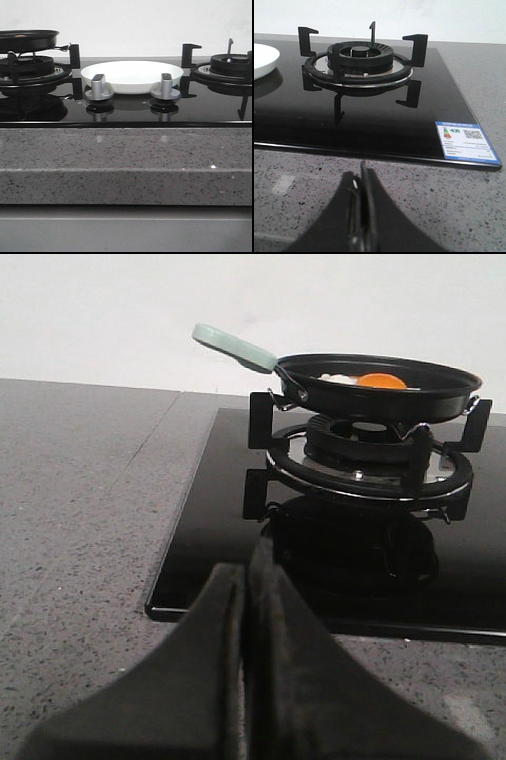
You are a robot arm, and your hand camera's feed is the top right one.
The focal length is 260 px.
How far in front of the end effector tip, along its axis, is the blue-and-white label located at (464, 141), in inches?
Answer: 5 inches.
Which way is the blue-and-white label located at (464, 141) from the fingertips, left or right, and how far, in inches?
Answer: Right: 4 inches.
